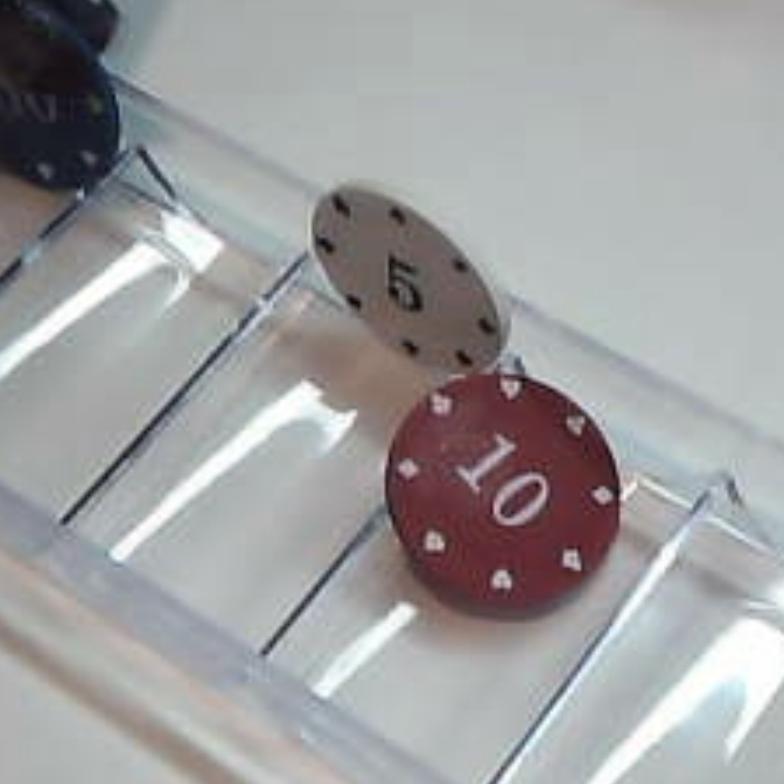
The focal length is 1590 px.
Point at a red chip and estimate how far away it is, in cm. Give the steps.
Pixel: (502, 467)
Opposite edges: (502, 376), (502, 614)
Span in pixels = 614 − 376 = 238 px
Actual span ≈ 3.9 cm
Depth = focal length × actual span ÷ span in pixels = 1590 × 3.9 ÷ 238 = 26.1 cm
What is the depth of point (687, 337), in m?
0.278
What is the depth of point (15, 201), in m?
0.298
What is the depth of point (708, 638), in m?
0.253
